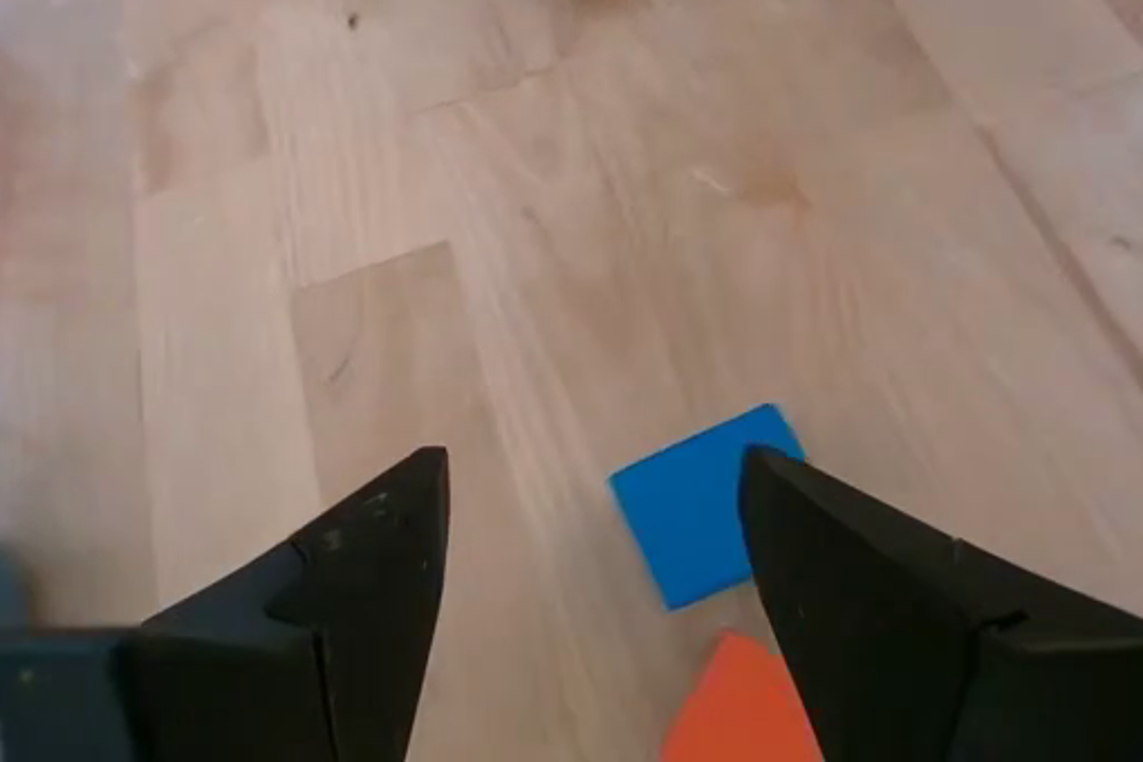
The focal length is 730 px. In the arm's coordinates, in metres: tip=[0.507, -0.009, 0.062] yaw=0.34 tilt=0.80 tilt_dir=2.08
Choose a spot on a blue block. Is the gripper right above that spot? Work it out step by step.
Blue block: at (711, 532)
Spot straight below the gripper: (615, 560)
Gap right in the image ≈ 0.020 m
Gap up in the image ≈ 0.002 m
Image right, in the arm's axes = (cos(yaw), sin(yaw)) = (cos(0.34), sin(0.34)) = (0.943, 0.333)
Image up, in the arm's axes = (-sin(yaw), cos(yaw)) = (-0.333, 0.943)
Move = gap right * image right + gap up * image up = 0.020 * (0.943, 0.333) + 0.002 * (-0.333, 0.943) = (0.018, 0.009) m
New position = tip + move = (0.507, -0.009) + (0.018, 0.009) = (0.525, 0.000) m
Distance to move = sqrt(0.018^2 + 0.009^2) = 0.02012 m
Lined up (within 0.02 m)? 0.02012 >= 0.02, so no
